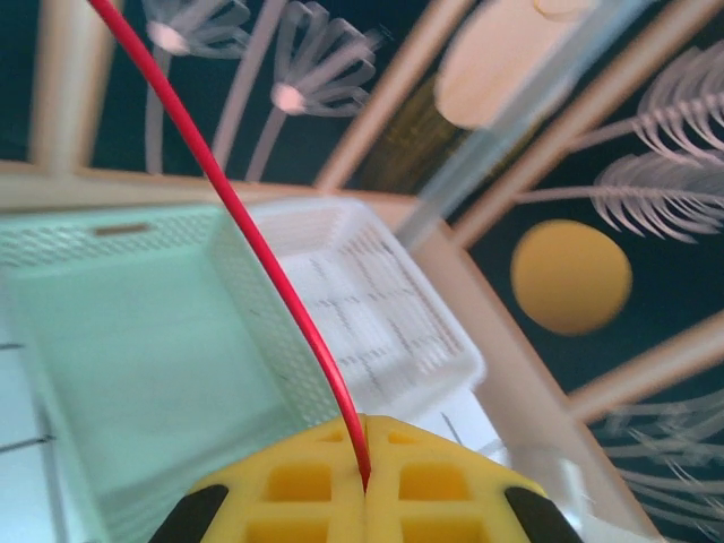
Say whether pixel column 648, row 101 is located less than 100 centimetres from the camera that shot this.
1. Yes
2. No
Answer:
1
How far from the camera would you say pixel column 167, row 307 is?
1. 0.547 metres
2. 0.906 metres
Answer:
1
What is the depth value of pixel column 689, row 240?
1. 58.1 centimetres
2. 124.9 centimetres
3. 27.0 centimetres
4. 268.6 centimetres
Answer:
1
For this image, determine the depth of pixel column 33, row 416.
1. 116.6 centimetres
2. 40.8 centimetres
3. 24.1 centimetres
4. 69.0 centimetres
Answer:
2
